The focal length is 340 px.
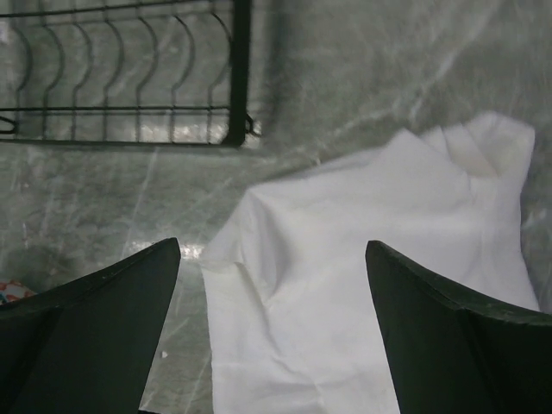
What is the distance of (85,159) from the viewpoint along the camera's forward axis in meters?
0.357

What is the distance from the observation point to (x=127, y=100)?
13.31 inches

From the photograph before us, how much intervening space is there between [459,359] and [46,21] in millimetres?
453

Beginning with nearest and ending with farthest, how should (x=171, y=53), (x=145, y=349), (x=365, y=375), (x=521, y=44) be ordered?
(x=145, y=349)
(x=521, y=44)
(x=365, y=375)
(x=171, y=53)

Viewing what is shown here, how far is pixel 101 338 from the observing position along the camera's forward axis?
0.088 meters

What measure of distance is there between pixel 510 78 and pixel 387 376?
265 millimetres

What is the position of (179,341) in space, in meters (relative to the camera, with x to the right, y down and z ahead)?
(-0.110, 0.145, 0.360)

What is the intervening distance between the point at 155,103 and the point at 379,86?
212 millimetres

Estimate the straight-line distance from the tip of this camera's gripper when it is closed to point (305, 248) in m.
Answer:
0.157

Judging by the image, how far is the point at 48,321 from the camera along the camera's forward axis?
0.069 m

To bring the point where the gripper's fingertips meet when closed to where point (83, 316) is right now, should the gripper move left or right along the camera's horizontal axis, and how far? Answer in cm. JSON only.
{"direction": "left", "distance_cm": 4.2}

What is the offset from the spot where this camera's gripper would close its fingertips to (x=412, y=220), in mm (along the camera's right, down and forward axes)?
(105, -7, 111)

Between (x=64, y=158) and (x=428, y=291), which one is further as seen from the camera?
(x=64, y=158)

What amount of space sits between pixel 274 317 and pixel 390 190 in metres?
0.165

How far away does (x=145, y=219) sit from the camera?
0.350m

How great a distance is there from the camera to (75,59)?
0.345m

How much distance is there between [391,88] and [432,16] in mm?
63

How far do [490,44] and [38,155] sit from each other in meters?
0.452

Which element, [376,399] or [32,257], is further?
[32,257]

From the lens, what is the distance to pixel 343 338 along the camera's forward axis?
306 mm

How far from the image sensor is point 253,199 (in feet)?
0.947

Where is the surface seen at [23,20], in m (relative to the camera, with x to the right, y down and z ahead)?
(-0.272, -0.194, 0.352)

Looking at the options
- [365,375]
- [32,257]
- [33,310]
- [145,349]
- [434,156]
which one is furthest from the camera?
[32,257]

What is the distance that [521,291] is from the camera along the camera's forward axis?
0.265 m

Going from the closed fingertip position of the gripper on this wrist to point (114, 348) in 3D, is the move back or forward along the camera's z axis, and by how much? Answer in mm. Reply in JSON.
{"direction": "back", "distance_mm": 55}

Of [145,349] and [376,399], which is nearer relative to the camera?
[145,349]

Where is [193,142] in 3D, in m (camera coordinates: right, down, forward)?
(-0.086, -0.061, 0.328)
